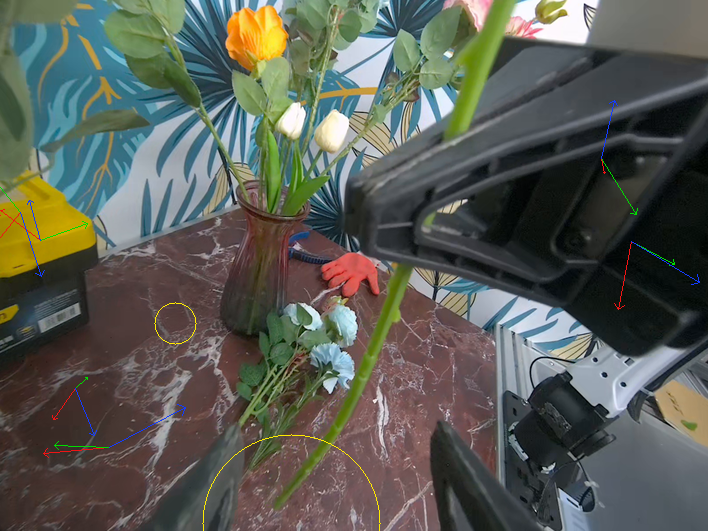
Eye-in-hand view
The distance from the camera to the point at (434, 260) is 3.3 inches.
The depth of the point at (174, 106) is 21.3 inches.
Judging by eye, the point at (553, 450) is 17.5 inches from the camera.
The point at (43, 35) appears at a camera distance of 13.5 inches.
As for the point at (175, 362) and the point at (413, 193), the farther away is the point at (175, 362).
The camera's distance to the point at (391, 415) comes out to 18.3 inches.
